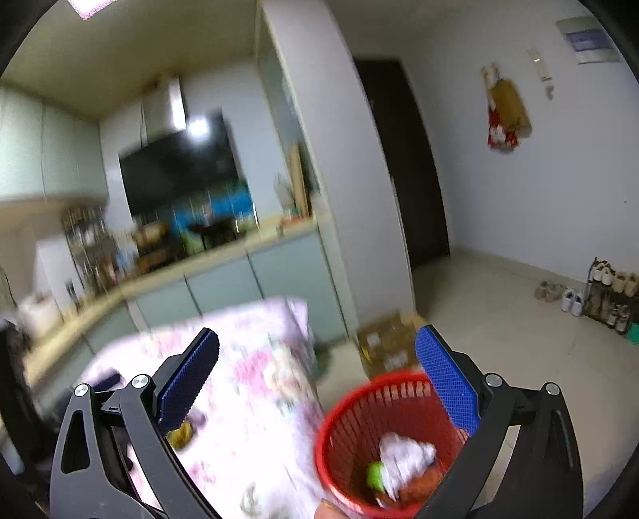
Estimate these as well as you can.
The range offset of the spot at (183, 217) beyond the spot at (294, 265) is 11.8 inches.
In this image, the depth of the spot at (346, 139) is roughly 36.4 inches.
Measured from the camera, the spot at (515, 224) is 54.5 inches away.
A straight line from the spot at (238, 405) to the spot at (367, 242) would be 34.2 inches long.
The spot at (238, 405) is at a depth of 11.6 inches.
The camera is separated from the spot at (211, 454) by 8.3 inches.
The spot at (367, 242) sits 41.1 inches from the camera.
